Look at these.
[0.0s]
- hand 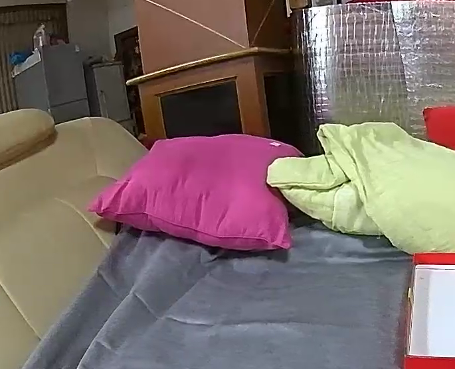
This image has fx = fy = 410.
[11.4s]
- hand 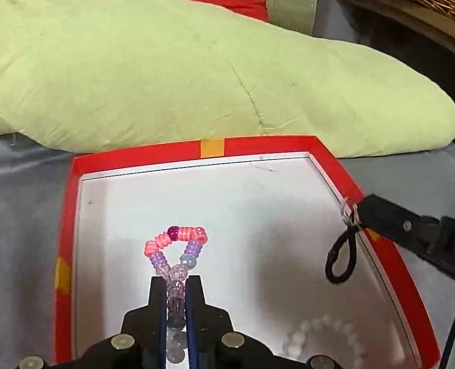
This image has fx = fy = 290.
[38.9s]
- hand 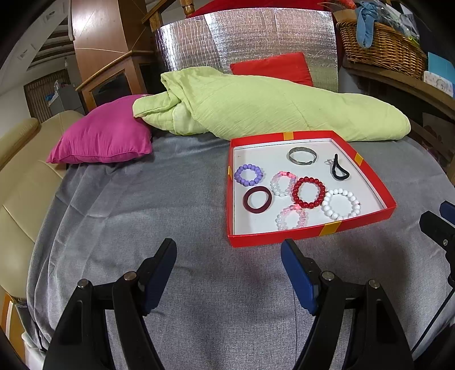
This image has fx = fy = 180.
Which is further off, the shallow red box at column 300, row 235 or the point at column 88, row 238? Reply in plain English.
The point at column 88, row 238 lies farther out.
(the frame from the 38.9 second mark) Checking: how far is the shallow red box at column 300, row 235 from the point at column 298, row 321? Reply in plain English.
Close to 0.109 metres.
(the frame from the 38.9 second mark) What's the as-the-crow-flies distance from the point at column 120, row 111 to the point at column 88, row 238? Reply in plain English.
I'd say 0.387 metres.
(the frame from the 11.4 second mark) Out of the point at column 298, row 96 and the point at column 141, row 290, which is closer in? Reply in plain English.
The point at column 141, row 290, I think.
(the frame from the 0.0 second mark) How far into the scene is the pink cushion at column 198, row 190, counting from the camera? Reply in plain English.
About 0.793 metres.
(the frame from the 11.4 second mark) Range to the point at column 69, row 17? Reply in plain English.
0.227 metres from the camera.
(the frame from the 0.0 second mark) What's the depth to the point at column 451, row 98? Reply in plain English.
Roughly 1.046 metres.
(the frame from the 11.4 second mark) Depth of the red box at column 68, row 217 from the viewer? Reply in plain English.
Depth: 0.213 metres.
